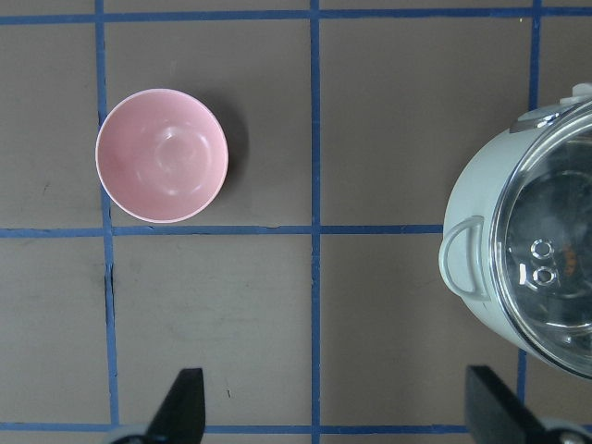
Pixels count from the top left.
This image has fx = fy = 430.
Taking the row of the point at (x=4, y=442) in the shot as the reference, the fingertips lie above it.
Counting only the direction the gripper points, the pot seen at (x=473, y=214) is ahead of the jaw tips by 0.232 m.
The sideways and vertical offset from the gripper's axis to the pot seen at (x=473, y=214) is 0.145 m right and 0.042 m up.
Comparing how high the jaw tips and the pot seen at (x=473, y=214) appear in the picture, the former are lower.
